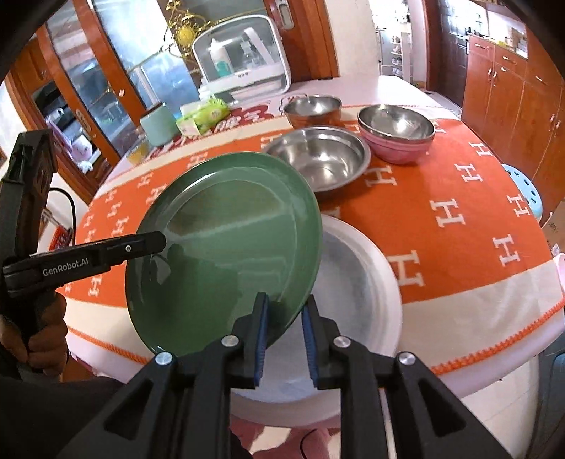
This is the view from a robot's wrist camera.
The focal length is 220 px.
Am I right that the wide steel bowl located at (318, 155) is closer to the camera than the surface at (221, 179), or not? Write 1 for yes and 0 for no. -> 0
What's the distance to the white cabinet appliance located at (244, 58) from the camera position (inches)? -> 19.5 inches
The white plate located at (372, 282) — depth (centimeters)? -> 18.7 centimeters
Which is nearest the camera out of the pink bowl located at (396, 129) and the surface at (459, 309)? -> The surface at (459, 309)
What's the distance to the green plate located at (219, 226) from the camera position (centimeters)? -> 17.3 centimeters
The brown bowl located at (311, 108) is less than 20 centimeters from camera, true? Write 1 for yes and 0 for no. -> 0
